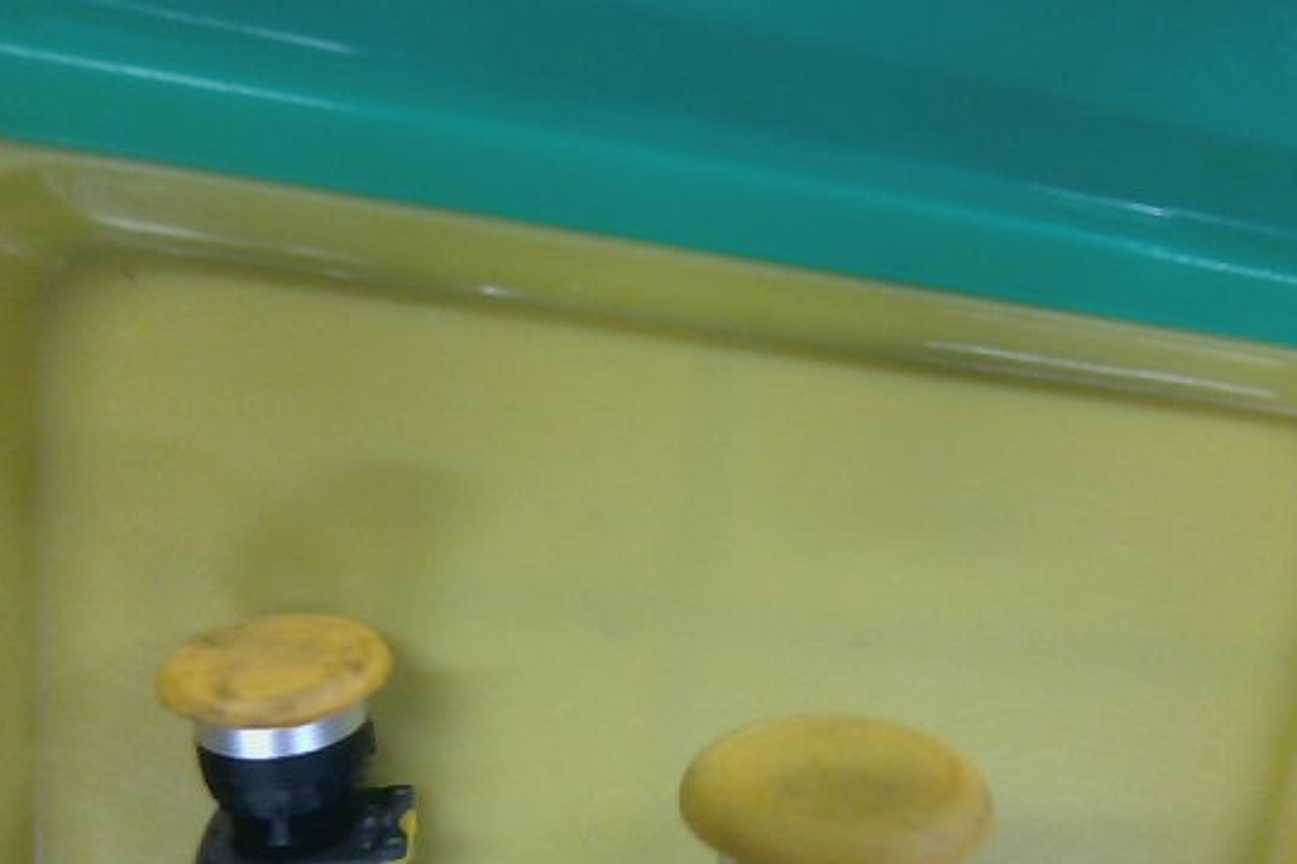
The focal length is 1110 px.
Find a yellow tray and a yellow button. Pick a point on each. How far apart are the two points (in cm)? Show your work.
Yellow tray: pixel (647, 499), depth ≈ 22.5 cm
Yellow button: pixel (833, 810), depth ≈ 14.3 cm
Difference across the image ≈ 5.6 cm
Depth difference = 22.5 − 14.3 = 8.2 cm
Distance = √(difference across the image² + depth difference²) = √(5.6² + 8.2²) = 9.9 cm
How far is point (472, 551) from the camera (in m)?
0.22
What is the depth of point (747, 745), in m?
0.16
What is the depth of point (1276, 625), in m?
0.27
